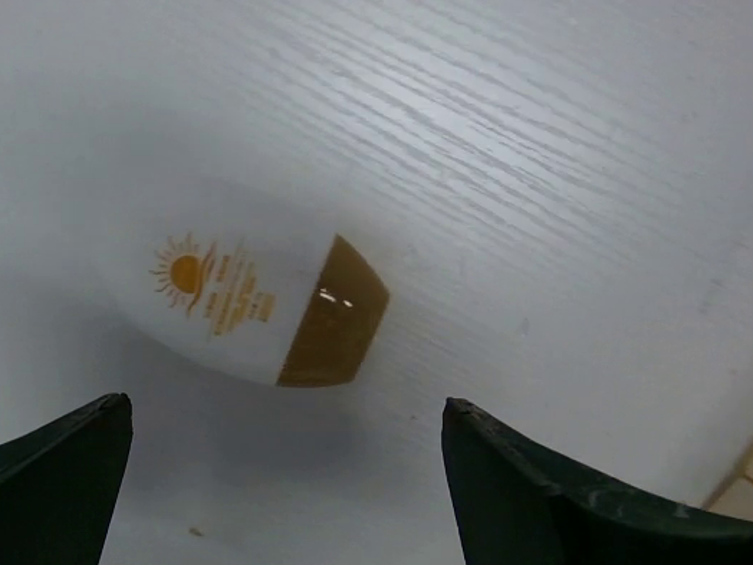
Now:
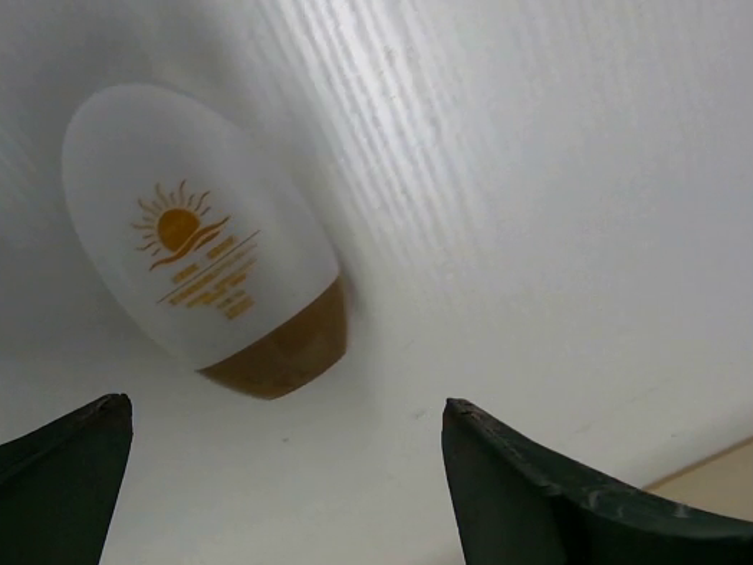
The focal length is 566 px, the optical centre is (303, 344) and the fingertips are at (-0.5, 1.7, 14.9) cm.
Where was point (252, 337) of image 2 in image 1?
[291, 330]
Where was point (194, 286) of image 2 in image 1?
[224, 310]
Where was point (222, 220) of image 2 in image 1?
[211, 246]
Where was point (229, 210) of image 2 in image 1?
[212, 235]
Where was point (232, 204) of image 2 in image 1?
[212, 228]
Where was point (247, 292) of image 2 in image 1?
[264, 291]
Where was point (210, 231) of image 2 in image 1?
[208, 260]
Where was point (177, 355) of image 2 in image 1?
[239, 374]
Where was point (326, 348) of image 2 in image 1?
[365, 303]
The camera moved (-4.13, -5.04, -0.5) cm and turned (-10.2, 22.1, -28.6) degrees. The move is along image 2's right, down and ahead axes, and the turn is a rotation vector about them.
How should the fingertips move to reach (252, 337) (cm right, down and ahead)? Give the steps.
Match in image 1: (291, 330)
Lens distortion: small
Corrected for the turn = (291, 330) rotated by (10.2, -22.1, 28.6) degrees = (102, 163)
Parallax in y = 163 - 337 = -174 px
Pixels from centre = 163 - 344 = -181 px
Depth = (focal length * move down - pixels from centre * move ahead) / parallax = (566 * (-5.04) - (-181) * (-0.5)) / (-174) = (-2852.64 - 90.5) / (-174) = -2943.14 / (-174) = 16.9 cm
Right of the camera = (x - centre x) * depth / focal length = (252 - 303) * 16.9 / 566 = -1.5 cm
Down from the camera = (y - centre y) * depth / focal length = (337 - 344) * 16.9 / 566 = -0.2 cm
From the fingertips = (right, down, depth) - fingertips = (-1.5, -0.2, 16.9) - (-0.5, 1.7, 14.9) = (-1.0, -1.9, 2.0) cm
Would the fingertips close on that exact spot? no
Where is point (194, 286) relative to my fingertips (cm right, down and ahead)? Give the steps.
Match in image 1: (224, 310)
Lens distortion: small
Corrected for the turn = (224, 310) rotated by (10.2, -22.1, 28.6) degrees = (38, 98)
Parallax in y = 98 - 286 = -188 px
Pixels from centre = 98 - 344 = -246 px
Depth = (focal length * move down - pixels from centre * move ahead) / parallax = (566 * (-5.04) - (-246) * (-0.5)) / (-188) = (-2852.64 - 123) / (-188) = -2975.64 / (-188) = 15.8 cm
Right of the camera = (x - centre x) * depth / focal length = (194 - 303) * 15.8 / 566 = -3.0 cm
Down from the camera = (y - centre y) * depth / focal length = (286 - 344) * 15.8 / 566 = -1.6 cm
From the fingertips = (right, down, depth) - fingertips = (-3.0, -1.6, 15.8) - (-0.5, 1.7, 14.9) = (-2.5, -3.3, 0.9) cm
Would the fingertips close on that exact spot? no
